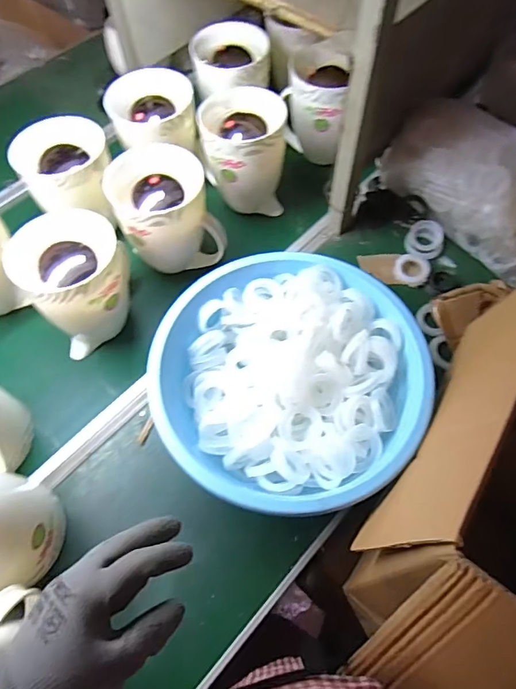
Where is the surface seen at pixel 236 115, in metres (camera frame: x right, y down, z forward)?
(-0.039, -0.416, 0.832)

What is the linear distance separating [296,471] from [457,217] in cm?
56.2

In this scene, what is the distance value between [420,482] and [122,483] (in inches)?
16.64

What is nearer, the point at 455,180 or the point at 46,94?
the point at 455,180

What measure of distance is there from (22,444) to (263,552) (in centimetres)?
39.1

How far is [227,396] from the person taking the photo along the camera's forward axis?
0.669 m

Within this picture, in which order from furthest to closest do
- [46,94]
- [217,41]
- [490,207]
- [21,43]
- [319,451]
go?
[21,43] > [46,94] > [217,41] > [490,207] > [319,451]

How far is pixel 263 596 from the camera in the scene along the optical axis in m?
0.608

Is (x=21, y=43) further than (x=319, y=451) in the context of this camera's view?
Yes

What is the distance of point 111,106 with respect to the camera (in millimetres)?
819

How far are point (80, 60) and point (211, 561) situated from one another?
1.192 meters

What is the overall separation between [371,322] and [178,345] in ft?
0.925

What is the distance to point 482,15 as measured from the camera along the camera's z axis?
2.803 ft

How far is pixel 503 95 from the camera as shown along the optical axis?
1008mm

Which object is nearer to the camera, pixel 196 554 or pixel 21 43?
pixel 196 554

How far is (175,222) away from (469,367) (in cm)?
47.6

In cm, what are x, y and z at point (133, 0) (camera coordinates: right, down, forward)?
(-24.6, -68.0, 90.5)

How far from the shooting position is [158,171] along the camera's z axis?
741 mm

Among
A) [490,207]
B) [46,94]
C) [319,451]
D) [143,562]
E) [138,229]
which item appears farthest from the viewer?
[46,94]

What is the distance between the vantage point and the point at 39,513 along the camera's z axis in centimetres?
57.5

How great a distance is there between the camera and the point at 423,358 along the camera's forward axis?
0.615 metres

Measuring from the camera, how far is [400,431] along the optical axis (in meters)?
0.598

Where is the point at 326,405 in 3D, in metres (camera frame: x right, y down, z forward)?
(0.096, 0.086, 0.640)
